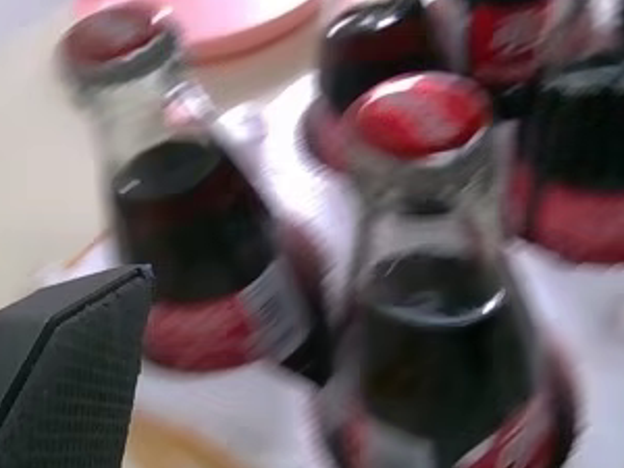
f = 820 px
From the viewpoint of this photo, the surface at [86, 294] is 8.7 cm away.
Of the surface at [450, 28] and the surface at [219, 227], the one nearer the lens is the surface at [219, 227].
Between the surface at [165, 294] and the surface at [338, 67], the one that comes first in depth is the surface at [165, 294].
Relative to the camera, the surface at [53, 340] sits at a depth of 7.6 cm.
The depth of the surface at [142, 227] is 21.3 cm.
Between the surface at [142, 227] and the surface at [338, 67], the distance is 8.9 cm.
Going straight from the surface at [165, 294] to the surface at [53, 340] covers 14.4 cm.
